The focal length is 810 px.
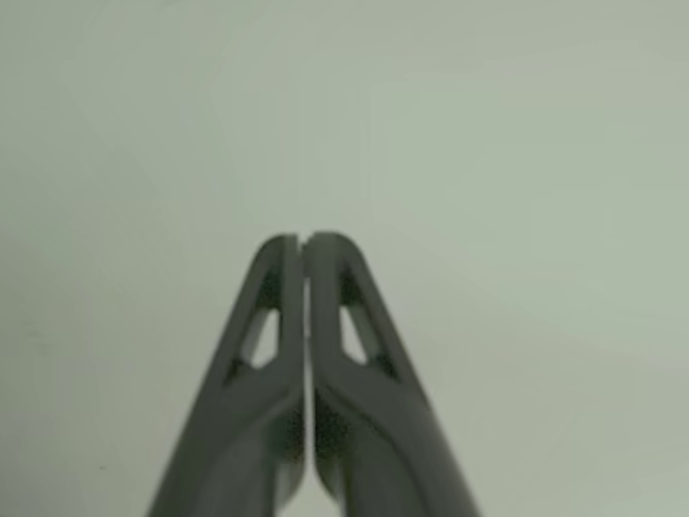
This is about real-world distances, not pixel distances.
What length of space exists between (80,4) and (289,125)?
0.202 meters

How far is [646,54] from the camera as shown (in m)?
0.668

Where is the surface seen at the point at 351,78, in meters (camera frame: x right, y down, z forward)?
(0.007, -0.152, 0.678)

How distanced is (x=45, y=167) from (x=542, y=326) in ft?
1.648

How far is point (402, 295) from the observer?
0.800 metres

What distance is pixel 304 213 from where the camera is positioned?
0.748 meters

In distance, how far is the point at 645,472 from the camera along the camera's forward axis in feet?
3.068

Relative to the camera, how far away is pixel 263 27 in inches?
25.63

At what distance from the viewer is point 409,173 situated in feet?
2.387

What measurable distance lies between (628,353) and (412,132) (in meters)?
0.332

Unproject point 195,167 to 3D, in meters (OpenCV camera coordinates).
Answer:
(-0.134, -0.082, 0.720)

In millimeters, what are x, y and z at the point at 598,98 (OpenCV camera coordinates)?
(215, -135, 689)

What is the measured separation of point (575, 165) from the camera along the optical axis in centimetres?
72.5

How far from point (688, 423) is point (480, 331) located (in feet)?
0.844

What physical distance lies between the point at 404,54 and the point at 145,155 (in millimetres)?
246

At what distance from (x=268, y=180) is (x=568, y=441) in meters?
0.447

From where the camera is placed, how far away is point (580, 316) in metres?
0.817

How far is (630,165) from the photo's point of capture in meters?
0.725

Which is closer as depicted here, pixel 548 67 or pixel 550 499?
pixel 548 67
